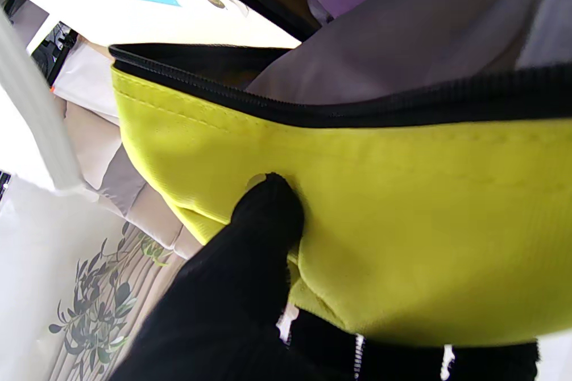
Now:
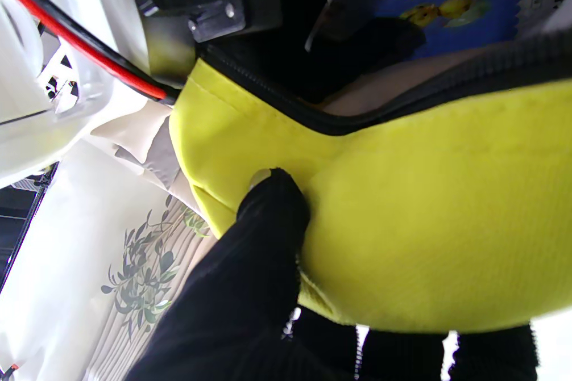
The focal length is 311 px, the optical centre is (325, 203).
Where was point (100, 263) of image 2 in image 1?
[49, 299]
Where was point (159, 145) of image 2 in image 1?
[115, 170]
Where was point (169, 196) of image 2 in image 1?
[125, 224]
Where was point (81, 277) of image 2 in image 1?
[27, 316]
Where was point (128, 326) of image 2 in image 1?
[80, 368]
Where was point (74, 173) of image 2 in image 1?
[20, 204]
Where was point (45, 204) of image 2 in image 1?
out of view
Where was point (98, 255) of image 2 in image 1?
[46, 291]
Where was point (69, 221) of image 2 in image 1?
[14, 255]
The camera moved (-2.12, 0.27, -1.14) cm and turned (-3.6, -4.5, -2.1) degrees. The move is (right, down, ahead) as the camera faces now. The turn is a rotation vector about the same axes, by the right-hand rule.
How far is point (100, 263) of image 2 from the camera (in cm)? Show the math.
Match in image 1: (49, 299)
Lens distortion: small
Without the rotation = (49, 299) rotated by (3.6, 4.5, 2.1) degrees = (91, 264)
Parallax in x = 91 - 100 = -9 px, too small to triangulate
Estimated depth: about 80.8 cm
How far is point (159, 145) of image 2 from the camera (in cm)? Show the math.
Match in image 1: (115, 170)
Lens distortion: small
Without the rotation = (115, 170) rotated by (3.6, 4.5, 2.1) degrees = (149, 145)
Parallax in x = 149 - 159 = -10 px
Pixels from centre = 149 - 325 = -176 px
Depth = (focal length * move right - pixels from centre * move ahead) / parallax = (311 * (-2.12) - (-176) * (-1.14)) / (-10) = (-659.32 - 200.64) / (-10) = -859.96 / (-10) = 86.0 cm
